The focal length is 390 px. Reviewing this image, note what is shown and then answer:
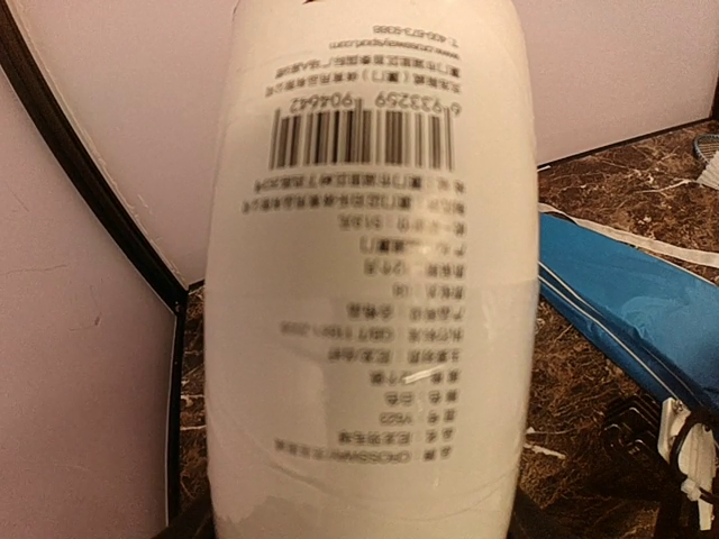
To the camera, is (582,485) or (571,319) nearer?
(582,485)

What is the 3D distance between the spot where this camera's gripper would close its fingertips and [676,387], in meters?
0.343

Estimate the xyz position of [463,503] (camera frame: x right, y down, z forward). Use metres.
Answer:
(0.016, 0.033, 0.046)

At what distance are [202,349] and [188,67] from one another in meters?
0.352

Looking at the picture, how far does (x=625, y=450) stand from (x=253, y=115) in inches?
14.68

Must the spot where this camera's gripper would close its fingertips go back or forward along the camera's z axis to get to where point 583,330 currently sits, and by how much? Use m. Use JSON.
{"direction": "forward", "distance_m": 0.247}

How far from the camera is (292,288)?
0.142 ft

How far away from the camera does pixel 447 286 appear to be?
0.144 feet

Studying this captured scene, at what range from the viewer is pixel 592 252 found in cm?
36.7

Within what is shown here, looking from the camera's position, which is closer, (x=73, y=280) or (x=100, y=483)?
(x=100, y=483)

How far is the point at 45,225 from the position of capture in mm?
336

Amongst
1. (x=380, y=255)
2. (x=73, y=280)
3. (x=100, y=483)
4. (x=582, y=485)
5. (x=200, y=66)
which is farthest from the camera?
(x=200, y=66)

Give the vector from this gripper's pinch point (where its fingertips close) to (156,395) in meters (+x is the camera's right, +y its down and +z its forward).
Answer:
(-0.258, 0.111, 0.357)

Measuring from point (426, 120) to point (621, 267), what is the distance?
1.351ft

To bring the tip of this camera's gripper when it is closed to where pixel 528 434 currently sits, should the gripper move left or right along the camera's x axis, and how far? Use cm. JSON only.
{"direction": "right", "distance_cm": 15.7}

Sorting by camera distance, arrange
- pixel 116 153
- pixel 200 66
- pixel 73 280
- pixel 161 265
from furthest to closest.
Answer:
pixel 161 265 > pixel 116 153 > pixel 200 66 > pixel 73 280

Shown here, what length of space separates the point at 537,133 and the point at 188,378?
61.8 cm

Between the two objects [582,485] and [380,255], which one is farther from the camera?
[582,485]

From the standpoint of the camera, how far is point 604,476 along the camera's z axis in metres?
0.245

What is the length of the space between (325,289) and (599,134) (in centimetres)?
71.9

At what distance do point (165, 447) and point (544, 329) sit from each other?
46.6 centimetres

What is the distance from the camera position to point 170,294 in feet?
1.861

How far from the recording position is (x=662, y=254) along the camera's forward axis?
1.217ft

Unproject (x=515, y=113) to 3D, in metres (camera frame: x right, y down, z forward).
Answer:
(0.024, -0.023, 0.050)

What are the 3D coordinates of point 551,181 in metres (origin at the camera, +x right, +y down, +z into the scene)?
(0.304, -0.135, 0.518)

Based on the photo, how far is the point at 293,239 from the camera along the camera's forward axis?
0.143 ft

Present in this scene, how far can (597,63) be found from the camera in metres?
0.465
